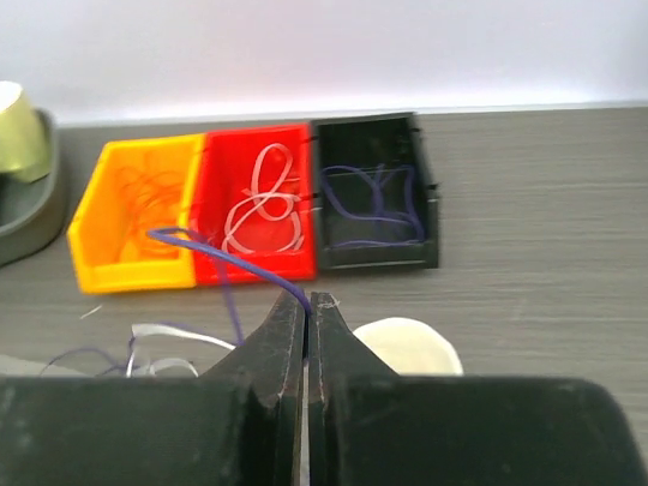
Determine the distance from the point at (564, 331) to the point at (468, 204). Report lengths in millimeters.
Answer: 175 millimeters
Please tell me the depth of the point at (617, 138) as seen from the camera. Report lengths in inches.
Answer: 23.1 inches
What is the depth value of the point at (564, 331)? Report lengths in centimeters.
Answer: 42.7 centimeters
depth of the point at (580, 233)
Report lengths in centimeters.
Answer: 49.8 centimeters
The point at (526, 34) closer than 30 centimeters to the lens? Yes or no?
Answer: no
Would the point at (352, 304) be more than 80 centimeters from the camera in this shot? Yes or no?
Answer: no
